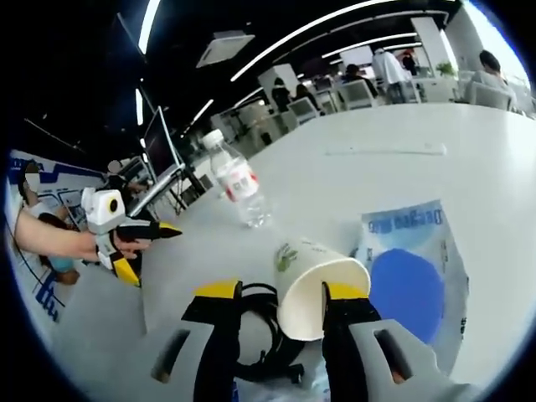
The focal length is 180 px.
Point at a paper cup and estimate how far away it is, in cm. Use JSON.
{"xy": [306, 264], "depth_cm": 10.7}
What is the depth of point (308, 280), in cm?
9.8
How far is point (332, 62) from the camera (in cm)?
299.3
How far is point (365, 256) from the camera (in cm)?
16.2
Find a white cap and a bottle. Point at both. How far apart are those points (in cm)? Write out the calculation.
White cap: pixel (214, 137), depth ≈ 23.8 cm
Bottle: pixel (235, 176), depth ≈ 25.8 cm
Gap across the image ≈ 6.5 cm
Depth gap = 25.8 - 23.8 = 2.0 cm
Distance = √(gap across the image² + depth gap²) = √(6.5² + 2.0²) = 6.8 cm
